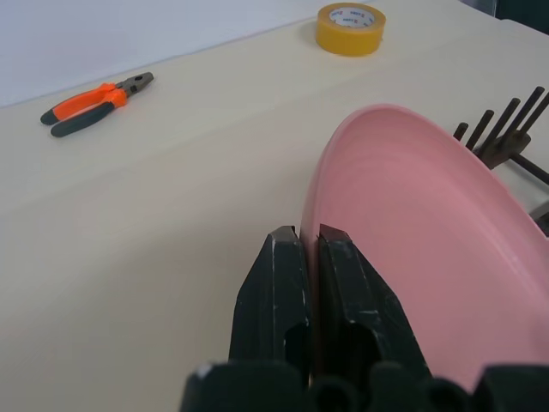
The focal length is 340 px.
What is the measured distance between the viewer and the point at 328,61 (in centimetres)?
51.3

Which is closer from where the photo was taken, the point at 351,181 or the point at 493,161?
the point at 351,181

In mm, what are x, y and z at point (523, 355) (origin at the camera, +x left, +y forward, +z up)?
(-130, 175, -78)

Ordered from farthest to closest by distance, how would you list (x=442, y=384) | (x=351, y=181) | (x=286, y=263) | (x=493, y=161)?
(x=493, y=161) > (x=351, y=181) > (x=286, y=263) > (x=442, y=384)

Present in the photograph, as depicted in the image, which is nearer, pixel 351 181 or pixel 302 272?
pixel 302 272

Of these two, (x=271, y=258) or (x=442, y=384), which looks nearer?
(x=442, y=384)

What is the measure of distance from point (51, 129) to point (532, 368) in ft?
1.590

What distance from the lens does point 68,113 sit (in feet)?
1.377

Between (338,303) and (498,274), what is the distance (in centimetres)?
18.4

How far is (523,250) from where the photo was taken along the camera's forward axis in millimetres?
209

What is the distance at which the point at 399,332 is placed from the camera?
63 millimetres

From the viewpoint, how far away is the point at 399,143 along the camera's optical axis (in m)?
0.177

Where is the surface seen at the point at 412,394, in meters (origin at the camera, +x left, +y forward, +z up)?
(-0.021, 0.051, -0.029)

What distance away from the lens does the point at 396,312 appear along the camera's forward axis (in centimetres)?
6.5

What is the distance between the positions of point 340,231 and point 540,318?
0.179 metres

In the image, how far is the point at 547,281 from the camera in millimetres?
201

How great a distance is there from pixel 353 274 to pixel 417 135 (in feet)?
0.443

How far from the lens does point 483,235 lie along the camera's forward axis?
208 mm

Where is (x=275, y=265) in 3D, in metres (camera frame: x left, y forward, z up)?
(0.000, 0.073, -0.013)

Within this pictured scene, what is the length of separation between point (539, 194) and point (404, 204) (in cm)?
26.4

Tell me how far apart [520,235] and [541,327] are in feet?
0.182

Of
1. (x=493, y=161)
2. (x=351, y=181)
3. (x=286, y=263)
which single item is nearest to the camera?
(x=286, y=263)

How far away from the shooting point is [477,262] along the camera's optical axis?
19.8 cm
